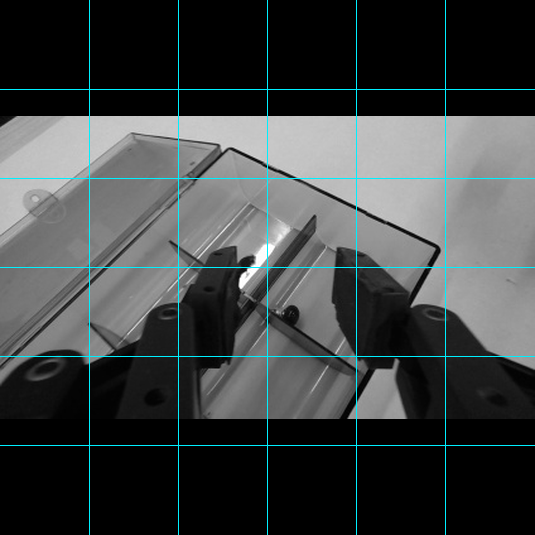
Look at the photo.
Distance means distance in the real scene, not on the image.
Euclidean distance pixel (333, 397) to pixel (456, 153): 19.5 cm.
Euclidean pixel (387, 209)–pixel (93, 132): 26.3 cm.
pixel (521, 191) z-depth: 18.2 cm.
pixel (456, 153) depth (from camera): 20.2 cm.
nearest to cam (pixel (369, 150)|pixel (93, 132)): Pixel (369, 150).
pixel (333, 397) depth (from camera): 13.7 cm.
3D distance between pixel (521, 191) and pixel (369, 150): 10.3 cm.
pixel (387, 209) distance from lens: 18.5 cm.
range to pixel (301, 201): 15.3 cm.
